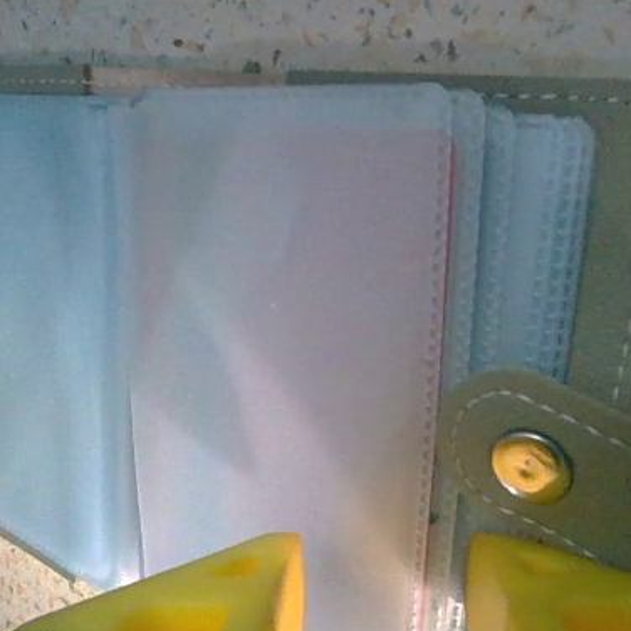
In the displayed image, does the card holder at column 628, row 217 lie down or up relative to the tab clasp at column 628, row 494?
up

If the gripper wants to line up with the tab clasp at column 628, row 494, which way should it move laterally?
right

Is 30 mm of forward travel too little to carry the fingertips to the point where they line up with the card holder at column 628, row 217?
no

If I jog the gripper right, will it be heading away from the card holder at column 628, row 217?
no

